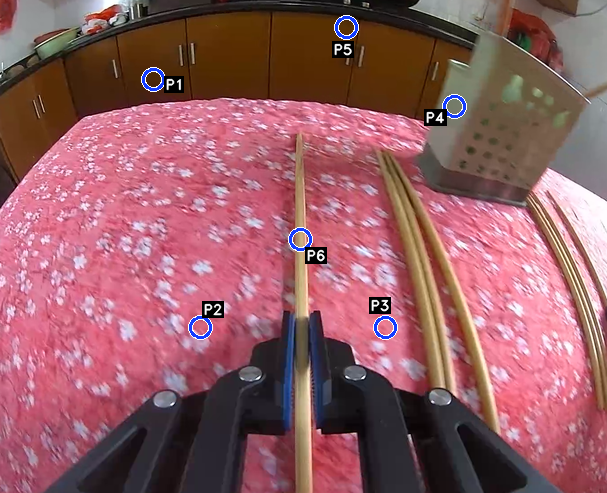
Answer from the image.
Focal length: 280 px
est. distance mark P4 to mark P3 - 17 centimeters.
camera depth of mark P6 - 16 centimeters.
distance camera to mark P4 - 17 centimeters.
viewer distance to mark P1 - 102 centimeters.
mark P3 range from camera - 13 centimeters.
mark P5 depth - 92 centimeters.
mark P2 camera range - 12 centimeters.
